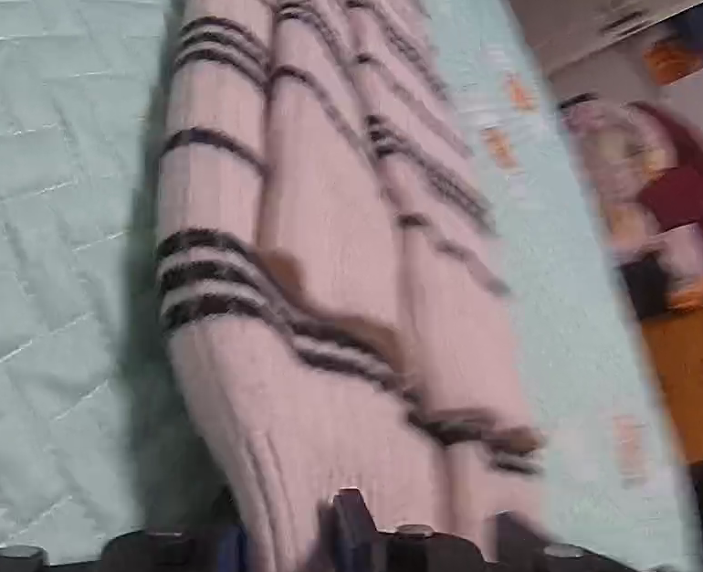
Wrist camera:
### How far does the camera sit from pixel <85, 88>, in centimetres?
It's about 16.9 centimetres away.

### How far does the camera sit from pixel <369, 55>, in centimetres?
It's about 30.0 centimetres away.

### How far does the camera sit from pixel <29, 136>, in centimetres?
It's about 14.5 centimetres away.

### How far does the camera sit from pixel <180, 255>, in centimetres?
It's about 14.7 centimetres away.

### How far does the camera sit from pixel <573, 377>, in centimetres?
It's about 52.8 centimetres away.

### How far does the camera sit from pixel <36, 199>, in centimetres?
It's about 14.0 centimetres away.

